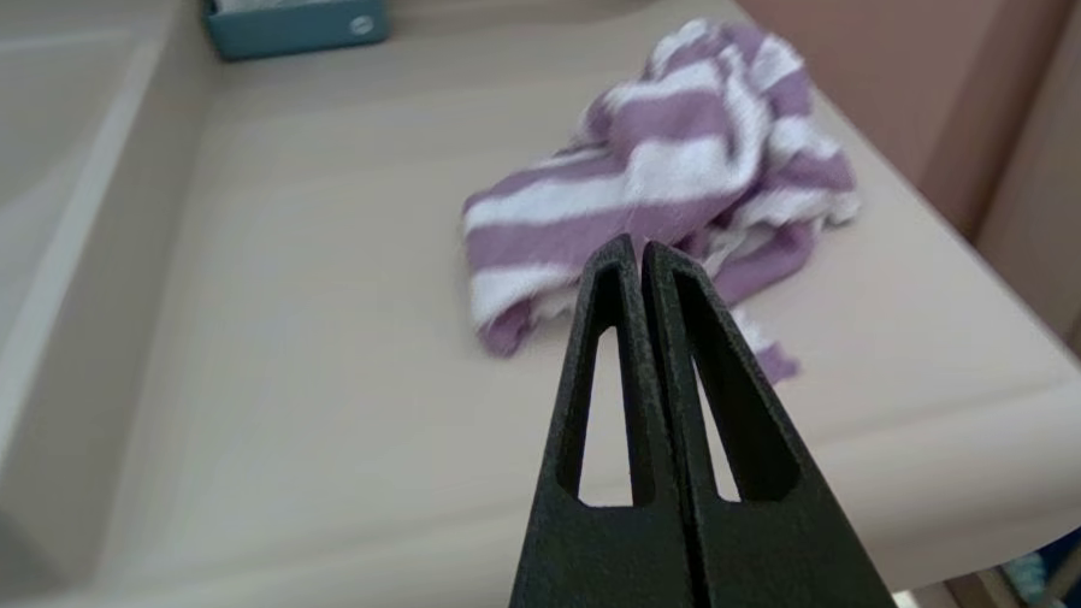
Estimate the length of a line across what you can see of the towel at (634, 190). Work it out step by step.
True size ≈ 16.9 cm
Opposite edges: (504, 179), (859, 210)
Size in the image = √((859 - 504)² + (210 - 179)²) = 356 px
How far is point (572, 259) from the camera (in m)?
0.305
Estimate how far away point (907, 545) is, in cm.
29.4
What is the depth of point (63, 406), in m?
0.262
